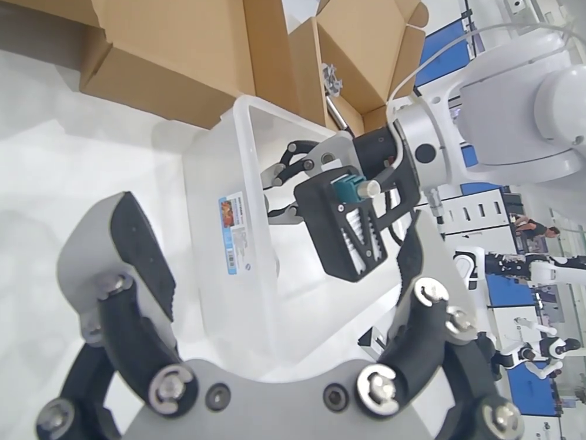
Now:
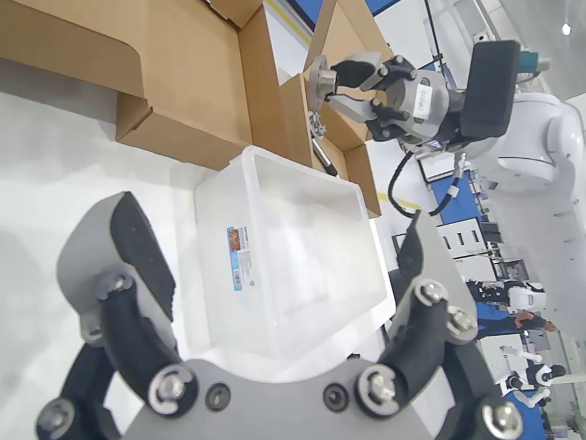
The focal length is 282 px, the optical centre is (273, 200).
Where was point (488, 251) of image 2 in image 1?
[509, 223]
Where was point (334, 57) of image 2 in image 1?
[353, 0]
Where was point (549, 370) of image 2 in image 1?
[563, 343]
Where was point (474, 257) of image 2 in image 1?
[494, 229]
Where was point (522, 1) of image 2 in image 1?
out of view
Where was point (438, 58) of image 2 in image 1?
[467, 15]
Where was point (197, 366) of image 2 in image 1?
on the gripper
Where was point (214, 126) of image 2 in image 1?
[209, 78]
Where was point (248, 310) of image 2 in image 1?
[243, 298]
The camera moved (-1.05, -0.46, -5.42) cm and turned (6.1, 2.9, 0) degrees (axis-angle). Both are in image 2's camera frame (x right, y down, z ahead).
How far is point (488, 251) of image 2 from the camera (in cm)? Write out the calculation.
In image 1: (509, 223)
Lens distortion: too large to triangulate
Depth by eye ≈ 308.8 cm
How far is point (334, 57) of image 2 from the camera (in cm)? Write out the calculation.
In image 1: (353, 0)
Lens distortion: too large to triangulate
Depth by eye ≈ 58.5 cm
